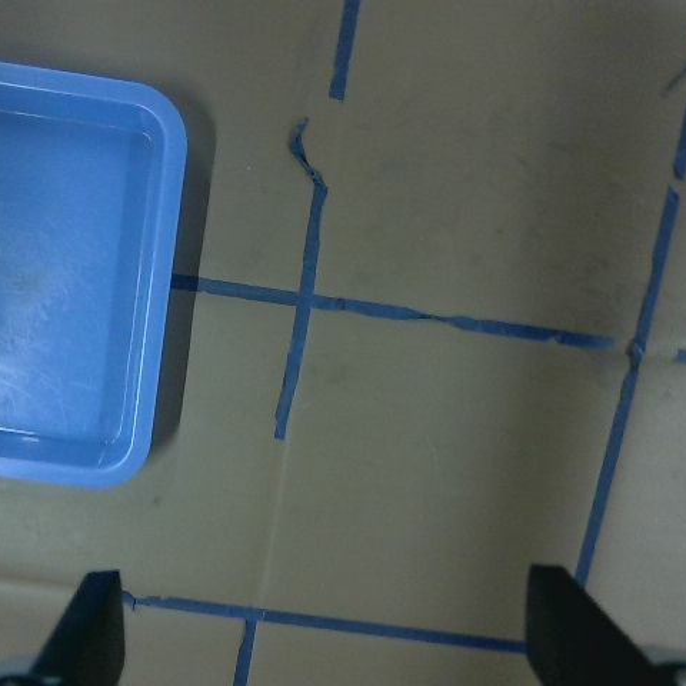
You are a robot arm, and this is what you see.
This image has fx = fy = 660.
Would the blue tray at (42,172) remain out ahead of the end effector after it moves 19 cm forward? Reply YES or NO.
YES

To get my fingers lined up with the blue tray, which way and how far do I move sideways in centimeters?
left 16.6 cm

